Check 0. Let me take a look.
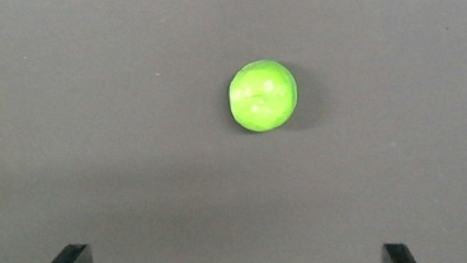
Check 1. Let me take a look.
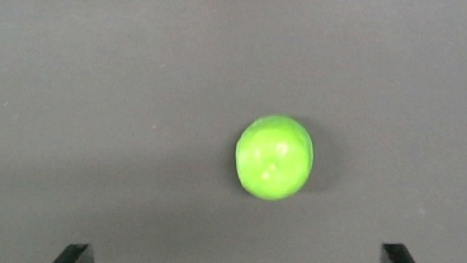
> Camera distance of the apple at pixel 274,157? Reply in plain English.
Looks like 0.442 m.
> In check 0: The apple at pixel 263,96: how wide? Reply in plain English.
Something like 0.074 m.
